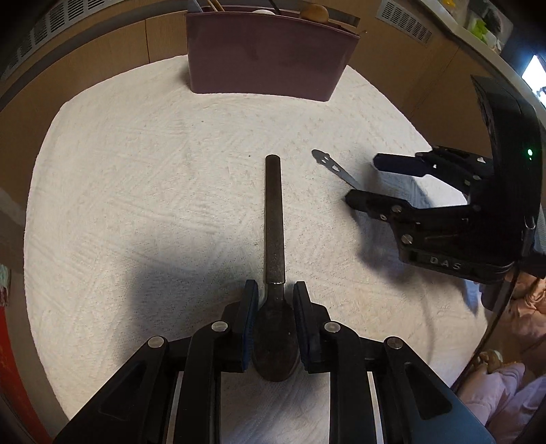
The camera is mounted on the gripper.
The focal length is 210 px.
### Give a pixel on a dark spoon, and its distance along the optical axis in centimetres. Write 'missing' for anything that's not in the picture.
x=273, y=239, 13.8 centimetres

### What's the distance from my viewpoint to the white textured cloth at x=136, y=188? Write 'missing' for anything that's not in the picture.
13.8 centimetres

### What depth would a depth sensor at the camera report for pixel x=396, y=306?
13.8 centimetres

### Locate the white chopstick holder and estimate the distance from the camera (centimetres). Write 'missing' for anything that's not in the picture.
missing

### At which pixel can you see the maroon utensil holder, and how far away, in centimetres? Write 'missing' for anything that's not in the picture.
x=269, y=55, 16.3 centimetres

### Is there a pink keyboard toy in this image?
no

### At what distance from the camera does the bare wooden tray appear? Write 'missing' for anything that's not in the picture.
missing

